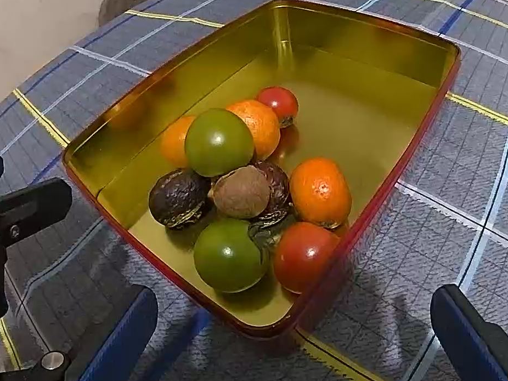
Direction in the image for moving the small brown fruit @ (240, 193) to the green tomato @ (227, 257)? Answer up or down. Down
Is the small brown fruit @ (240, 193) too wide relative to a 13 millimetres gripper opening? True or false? True
